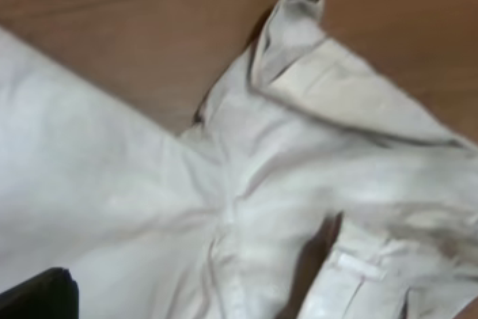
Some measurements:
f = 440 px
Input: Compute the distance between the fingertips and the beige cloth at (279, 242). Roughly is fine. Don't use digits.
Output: Three hundred two millimetres.
